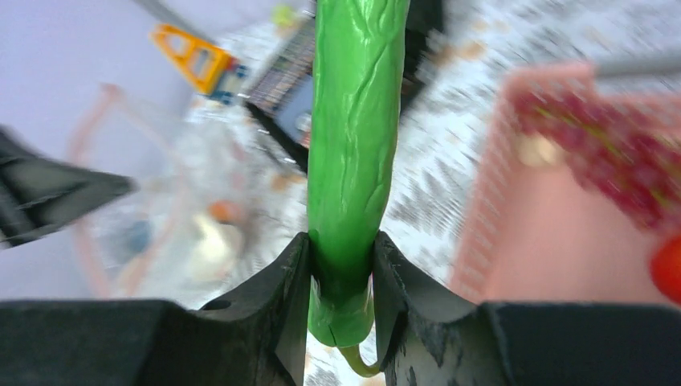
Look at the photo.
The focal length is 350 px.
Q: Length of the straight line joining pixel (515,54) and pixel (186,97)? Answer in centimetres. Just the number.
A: 78.1
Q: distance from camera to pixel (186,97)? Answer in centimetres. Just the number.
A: 88.5
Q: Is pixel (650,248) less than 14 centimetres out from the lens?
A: No.
